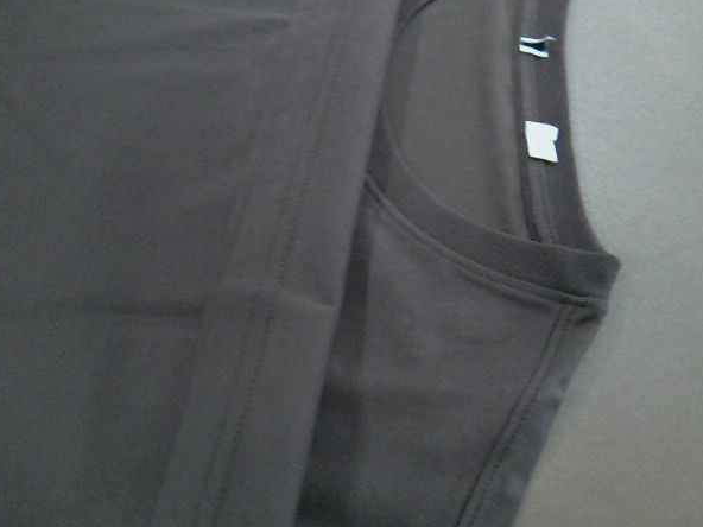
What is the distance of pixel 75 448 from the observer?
181mm

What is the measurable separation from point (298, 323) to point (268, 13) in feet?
0.524

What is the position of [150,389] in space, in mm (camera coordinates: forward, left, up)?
(189, 69, -43)

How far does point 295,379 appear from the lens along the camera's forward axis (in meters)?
0.190

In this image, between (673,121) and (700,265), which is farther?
(673,121)

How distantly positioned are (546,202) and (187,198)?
0.145 metres

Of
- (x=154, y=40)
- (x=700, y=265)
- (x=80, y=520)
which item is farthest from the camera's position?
(x=154, y=40)

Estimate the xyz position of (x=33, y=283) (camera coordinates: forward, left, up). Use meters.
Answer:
(0.206, 0.119, -0.007)

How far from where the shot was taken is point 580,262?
0.209 meters

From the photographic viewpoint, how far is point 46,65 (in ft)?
0.828

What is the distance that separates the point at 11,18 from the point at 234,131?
5.28 inches

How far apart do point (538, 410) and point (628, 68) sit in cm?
16.8

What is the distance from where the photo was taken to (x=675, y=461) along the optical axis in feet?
0.591

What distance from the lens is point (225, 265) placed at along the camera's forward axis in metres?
0.209

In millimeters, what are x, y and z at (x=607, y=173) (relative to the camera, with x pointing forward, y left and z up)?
(228, -106, 37)

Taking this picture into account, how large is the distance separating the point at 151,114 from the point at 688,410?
0.785 ft

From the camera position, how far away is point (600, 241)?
0.214m

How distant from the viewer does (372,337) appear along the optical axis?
7.77 inches

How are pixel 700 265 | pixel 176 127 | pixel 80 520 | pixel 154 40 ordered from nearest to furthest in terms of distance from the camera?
pixel 80 520
pixel 700 265
pixel 176 127
pixel 154 40

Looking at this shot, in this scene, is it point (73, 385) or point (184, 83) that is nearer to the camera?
point (73, 385)

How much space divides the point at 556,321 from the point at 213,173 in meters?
0.146

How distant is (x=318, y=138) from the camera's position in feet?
0.767

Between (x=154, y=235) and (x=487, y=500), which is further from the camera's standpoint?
(x=154, y=235)
